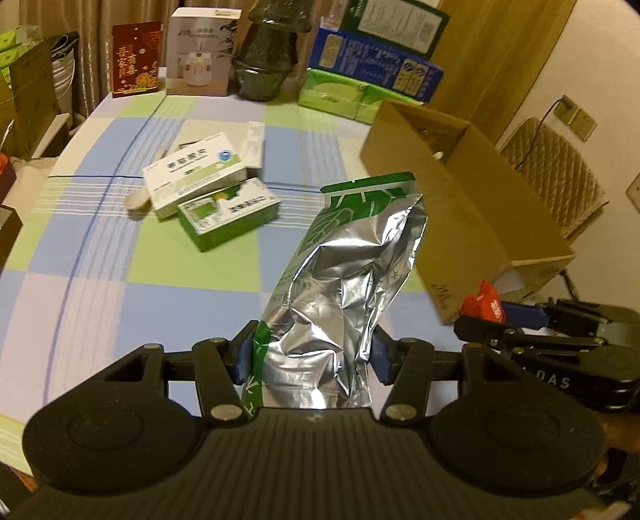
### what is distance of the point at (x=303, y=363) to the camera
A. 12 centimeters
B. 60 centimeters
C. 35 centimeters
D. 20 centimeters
A

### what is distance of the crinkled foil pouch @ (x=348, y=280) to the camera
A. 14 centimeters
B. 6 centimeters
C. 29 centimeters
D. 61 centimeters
A

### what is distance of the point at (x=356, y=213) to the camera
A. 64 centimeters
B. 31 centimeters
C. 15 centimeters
C

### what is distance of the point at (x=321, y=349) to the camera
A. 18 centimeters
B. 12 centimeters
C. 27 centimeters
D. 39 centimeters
B

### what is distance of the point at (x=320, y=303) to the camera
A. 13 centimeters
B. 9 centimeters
A

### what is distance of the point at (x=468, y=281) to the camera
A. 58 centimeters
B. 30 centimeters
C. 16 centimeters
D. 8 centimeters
B

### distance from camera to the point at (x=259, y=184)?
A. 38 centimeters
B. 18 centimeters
A

